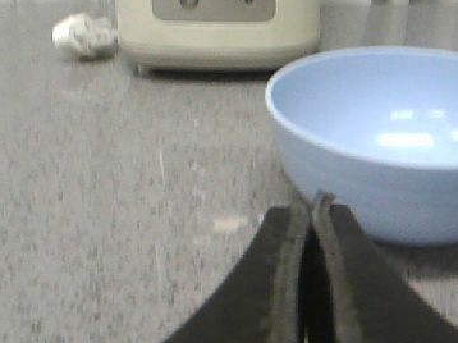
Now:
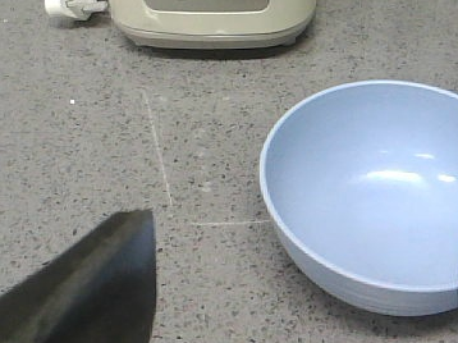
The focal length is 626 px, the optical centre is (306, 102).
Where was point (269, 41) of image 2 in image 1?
[274, 60]
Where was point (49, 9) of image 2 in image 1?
[57, 41]
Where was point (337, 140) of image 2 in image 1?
[345, 109]
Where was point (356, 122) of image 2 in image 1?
[365, 92]
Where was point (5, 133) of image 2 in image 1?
out of view
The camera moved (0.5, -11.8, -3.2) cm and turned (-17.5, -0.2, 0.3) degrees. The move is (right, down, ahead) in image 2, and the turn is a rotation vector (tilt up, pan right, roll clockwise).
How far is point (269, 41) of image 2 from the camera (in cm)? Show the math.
Match in image 1: (274, 60)
Lens distortion: small
Without the rotation = (274, 60) rotated by (17.5, 0.2, -0.3) degrees = (273, -142)
Parallax in y = -142 - 41 = -183 px
Pixels from centre = -142 - 102 = -244 px
Depth = (focal length * move down - pixels from centre * move ahead) / parallax = (626 * (-11.8) - (-244) * (-3.2)) / (-183) = (-7386.8 - 780.8) / (-183) = -8167.6 / (-183) = 44.6 cm
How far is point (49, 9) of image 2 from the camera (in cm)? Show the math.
Match in image 1: (57, 41)
Lens distortion: small
Without the rotation = (57, 41) rotated by (17.5, 0.2, -0.3) degrees = (39, -163)
Parallax in y = -163 - 9 = -172 px
Pixels from centre = -163 - 102 = -265 px
Depth = (focal length * move down - pixels from centre * move ahead) / parallax = (626 * (-11.8) - (-265) * (-3.2)) / (-172) = (-7386.8 - 848) / (-172) = -8234.8 / (-172) = 47.9 cm
